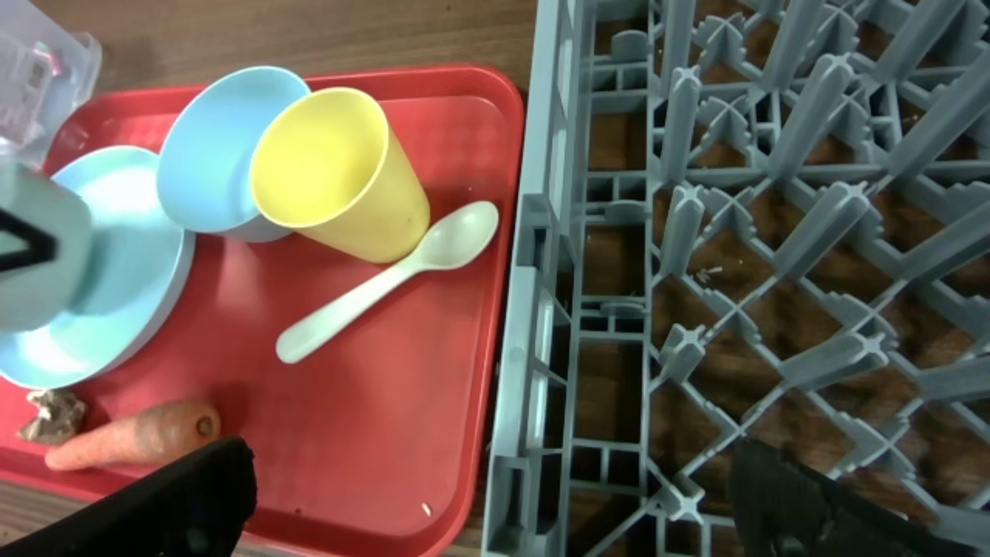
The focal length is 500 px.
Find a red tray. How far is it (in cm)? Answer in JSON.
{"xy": [359, 420], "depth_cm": 28.6}
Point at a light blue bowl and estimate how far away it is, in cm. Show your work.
Position in the image: (225, 121)
Edge pixels: (219, 232), (242, 70)
Size in the image = √((242 − 219)² + (232 − 70)²) = 164 px
Actual size ≈ 10.9 cm
Distance = focal length × actual size ÷ size in the image = 500 × 10.9 ÷ 164 = 33.2 cm
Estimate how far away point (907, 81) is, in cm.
24.8
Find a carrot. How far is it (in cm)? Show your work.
Position in the image: (157, 435)
Edge pixels: (125, 418), (140, 464)
Size in the image = √((140 − 125)² + (464 − 418)²) = 48 px
Actual size ≈ 2.8 cm
Distance = focal length × actual size ÷ size in the image = 500 × 2.8 ÷ 48 = 29.2 cm
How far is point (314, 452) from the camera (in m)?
0.287
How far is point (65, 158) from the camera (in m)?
0.422
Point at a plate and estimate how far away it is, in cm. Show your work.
Position in the image: (98, 333)
Edge pixels: (67, 386), (145, 150)
Size in the image = √((145 − 67)² + (386 − 150)²) = 249 px
Actual size ≈ 17.7 cm
Distance = focal length × actual size ÷ size in the image = 500 × 17.7 ÷ 249 = 35.5 cm
